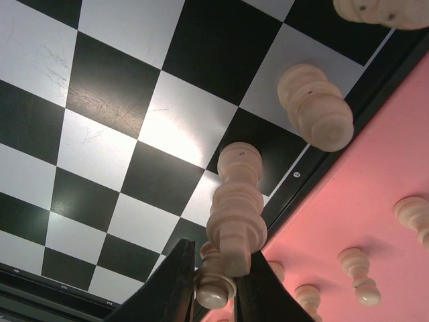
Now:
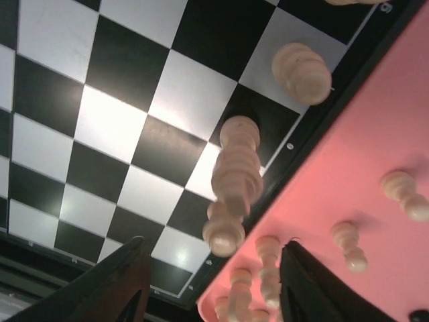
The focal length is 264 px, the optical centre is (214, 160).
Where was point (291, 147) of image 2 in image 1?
[298, 175]
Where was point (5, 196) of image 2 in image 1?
out of view
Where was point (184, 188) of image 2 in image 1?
[180, 217]
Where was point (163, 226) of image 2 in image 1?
[158, 254]
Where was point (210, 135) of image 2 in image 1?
[207, 162]
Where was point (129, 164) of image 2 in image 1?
[119, 192]
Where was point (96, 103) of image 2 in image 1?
[80, 129]
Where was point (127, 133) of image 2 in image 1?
[114, 161]
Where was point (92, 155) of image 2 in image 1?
[78, 183]
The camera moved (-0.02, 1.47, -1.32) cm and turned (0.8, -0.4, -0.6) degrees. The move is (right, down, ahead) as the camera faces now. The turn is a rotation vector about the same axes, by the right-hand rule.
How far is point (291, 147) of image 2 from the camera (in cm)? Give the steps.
Match in image 1: (298, 175)
Lens distortion: small
With the camera's turn undone = (298, 175) rotated by (-0.8, 0.4, 0.6) degrees = (300, 180)
Shift in y = 180 - 147 = 33 px
Pixels from centre = 180 - 160 = 20 px
Depth = (focal length × move down - pixels from centre × move ahead) / shift = (264 × 1.47 - 20 × (-1.32)) / 33 = (388.08 - (-26.4)) / 33 = 414.48 / 33 = 12.6 cm
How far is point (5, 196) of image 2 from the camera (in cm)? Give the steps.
Match in image 1: out of view, so can't triangulate
Estimated depth ≈ 16.2 cm
